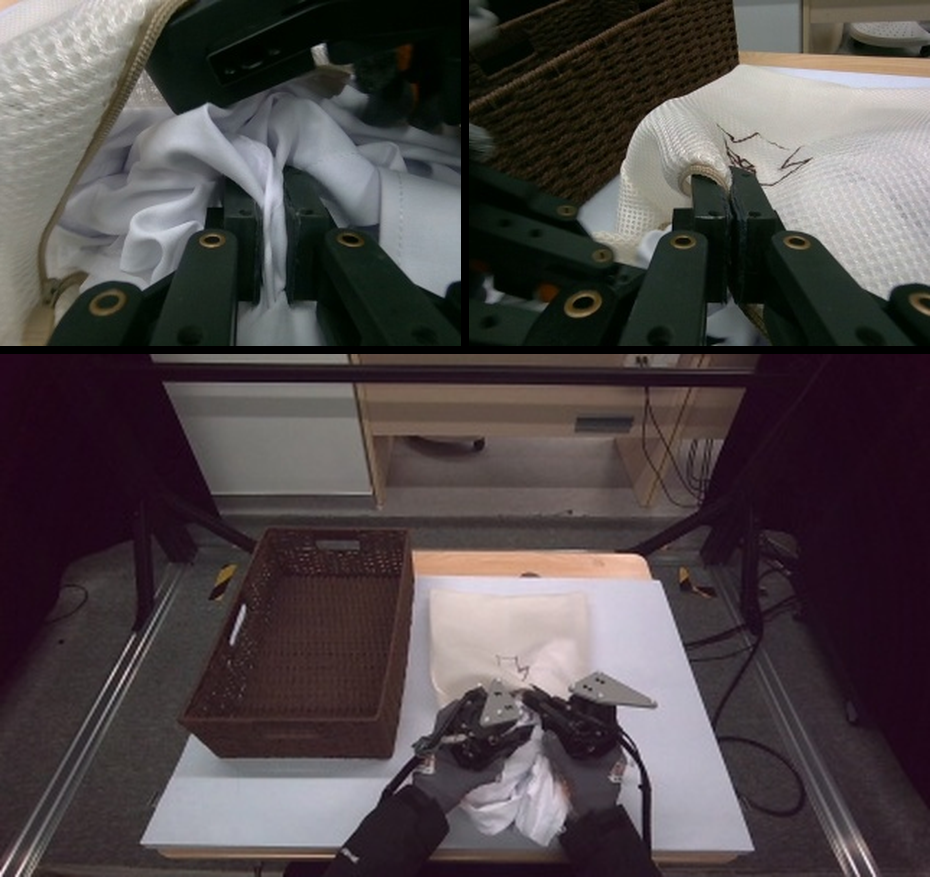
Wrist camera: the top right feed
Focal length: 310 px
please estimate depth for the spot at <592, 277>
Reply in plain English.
Approximately 10.8 cm.
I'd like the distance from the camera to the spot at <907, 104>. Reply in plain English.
Around 27.8 cm.
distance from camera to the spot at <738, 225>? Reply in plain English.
Roughly 8.2 cm.
